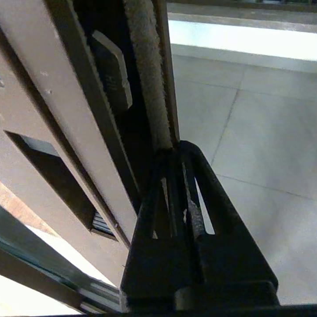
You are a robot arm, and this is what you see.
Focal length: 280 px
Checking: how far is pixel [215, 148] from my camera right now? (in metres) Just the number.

1.532

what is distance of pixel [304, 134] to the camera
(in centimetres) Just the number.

146.2

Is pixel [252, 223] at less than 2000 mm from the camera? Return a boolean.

true

